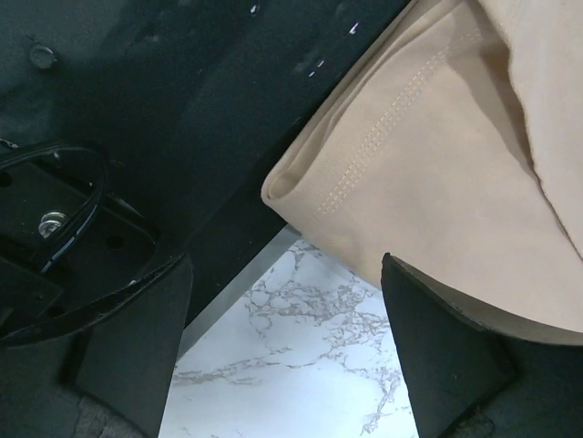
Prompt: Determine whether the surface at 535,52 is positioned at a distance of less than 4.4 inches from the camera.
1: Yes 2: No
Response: 2

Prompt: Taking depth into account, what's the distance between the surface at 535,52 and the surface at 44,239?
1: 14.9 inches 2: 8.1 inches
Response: 2

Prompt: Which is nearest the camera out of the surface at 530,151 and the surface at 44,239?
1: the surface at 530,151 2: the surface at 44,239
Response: 2

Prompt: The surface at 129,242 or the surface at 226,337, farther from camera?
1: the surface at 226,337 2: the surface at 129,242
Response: 1

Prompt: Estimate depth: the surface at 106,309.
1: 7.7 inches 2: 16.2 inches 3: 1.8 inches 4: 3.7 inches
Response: 4

